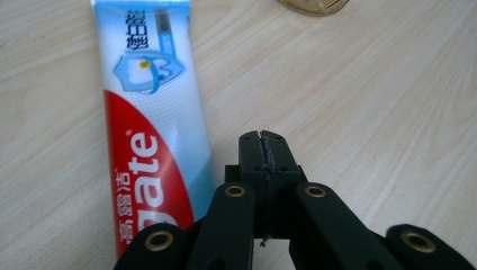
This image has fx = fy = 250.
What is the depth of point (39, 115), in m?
0.12
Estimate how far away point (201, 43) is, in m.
0.16
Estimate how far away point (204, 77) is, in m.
0.15
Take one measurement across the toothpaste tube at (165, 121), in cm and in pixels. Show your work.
Real size ≈ 4.1 cm
Edges: (108, 127), (202, 118)
Size in pixels = √((202 - 108)² + (127 - 118)²) = 94 px
